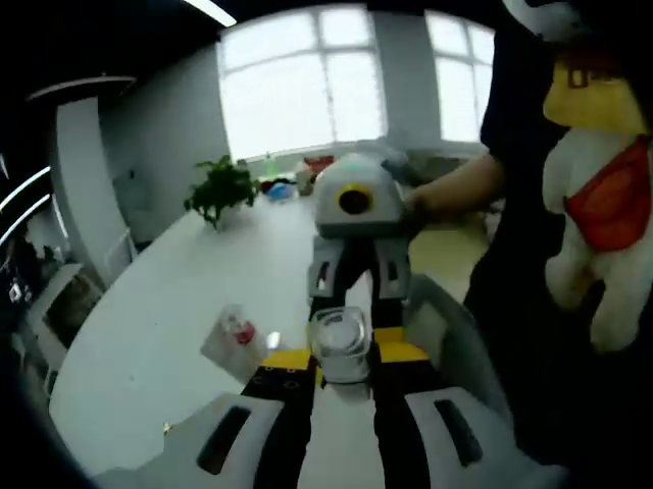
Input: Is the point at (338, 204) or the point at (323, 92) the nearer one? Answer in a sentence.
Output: When the point at (338, 204) and the point at (323, 92) are compared by distance to the camera, the closer is the point at (338, 204).
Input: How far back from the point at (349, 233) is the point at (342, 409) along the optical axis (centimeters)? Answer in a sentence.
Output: From the camera, the point at (342, 409) is more distant than the point at (349, 233) by 9.2 centimeters.
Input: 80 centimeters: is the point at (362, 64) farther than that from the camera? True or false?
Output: True
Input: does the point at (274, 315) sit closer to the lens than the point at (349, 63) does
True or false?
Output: True
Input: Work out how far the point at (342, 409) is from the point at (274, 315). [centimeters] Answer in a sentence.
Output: The distance of the point at (342, 409) from the point at (274, 315) is about 27.6 centimeters.
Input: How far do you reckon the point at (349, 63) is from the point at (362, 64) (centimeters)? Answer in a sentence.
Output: Measured point to point, the point at (349, 63) and the point at (362, 64) are 14.5 centimeters apart.
